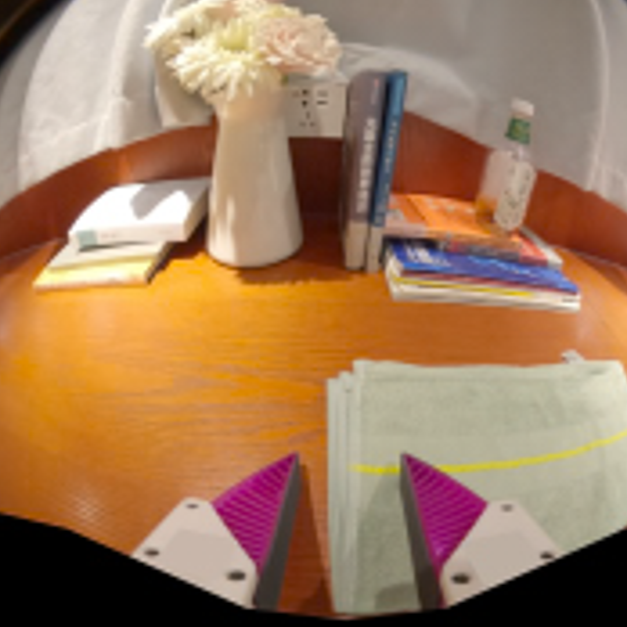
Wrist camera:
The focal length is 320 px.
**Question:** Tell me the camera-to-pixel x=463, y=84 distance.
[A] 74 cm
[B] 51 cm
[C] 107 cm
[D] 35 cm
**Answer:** D

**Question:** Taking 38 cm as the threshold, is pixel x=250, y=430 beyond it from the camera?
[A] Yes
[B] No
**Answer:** B

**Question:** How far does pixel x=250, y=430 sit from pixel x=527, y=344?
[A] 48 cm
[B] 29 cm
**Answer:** B

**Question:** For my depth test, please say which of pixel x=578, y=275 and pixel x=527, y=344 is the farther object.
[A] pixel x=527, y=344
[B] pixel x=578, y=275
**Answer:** B

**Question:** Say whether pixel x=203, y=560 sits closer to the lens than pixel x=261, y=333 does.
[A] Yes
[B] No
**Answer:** A

